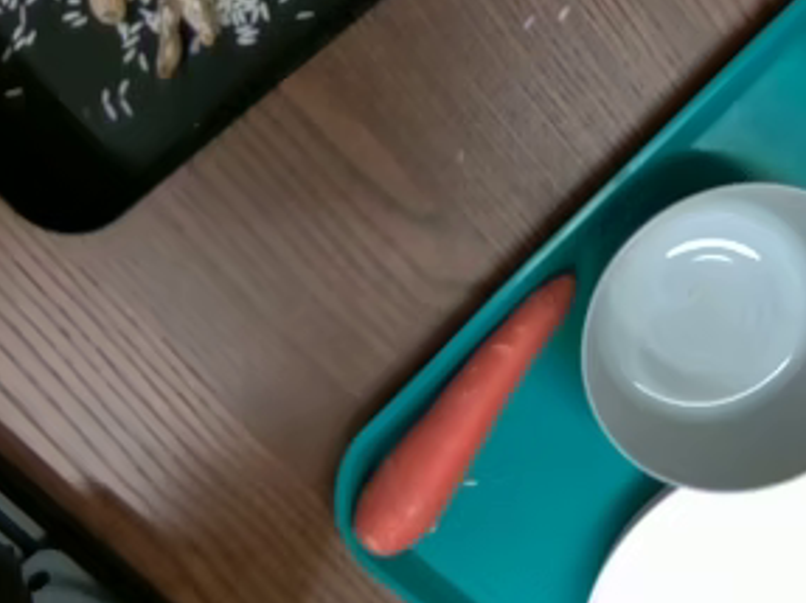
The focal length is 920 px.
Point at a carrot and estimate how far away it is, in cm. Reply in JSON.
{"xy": [403, 497], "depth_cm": 36.0}
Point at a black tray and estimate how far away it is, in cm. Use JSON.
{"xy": [65, 161], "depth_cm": 34.4}
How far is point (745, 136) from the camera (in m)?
0.36
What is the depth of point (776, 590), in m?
0.41
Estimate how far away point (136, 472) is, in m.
0.38
